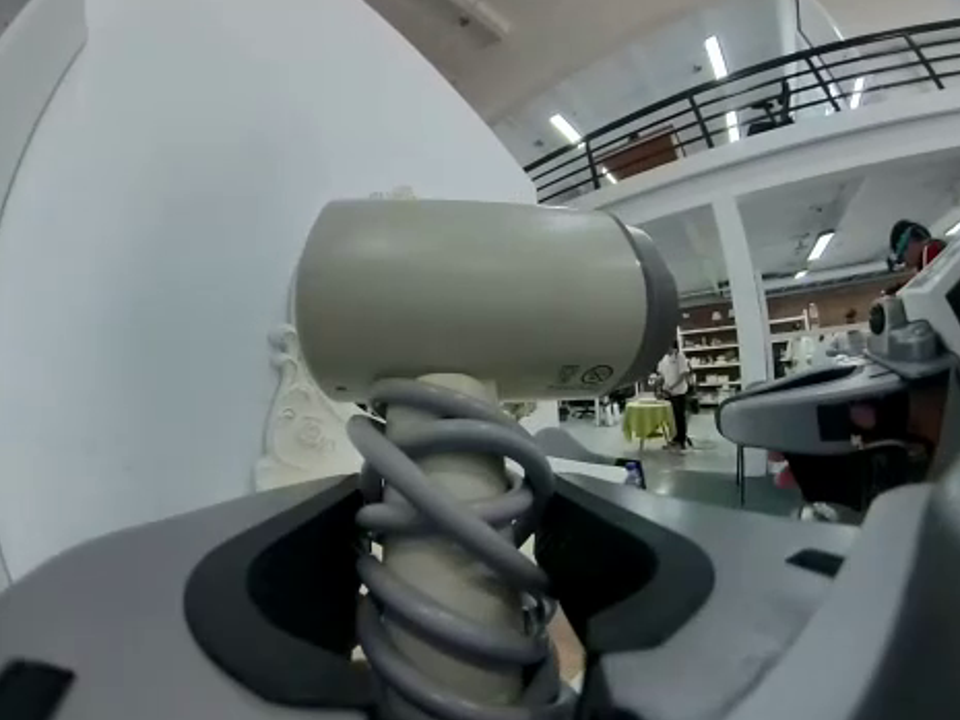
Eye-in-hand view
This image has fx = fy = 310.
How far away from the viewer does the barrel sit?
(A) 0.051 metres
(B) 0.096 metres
(B) 0.096 metres
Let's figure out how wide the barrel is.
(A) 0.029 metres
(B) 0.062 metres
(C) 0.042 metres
(B) 0.062 metres
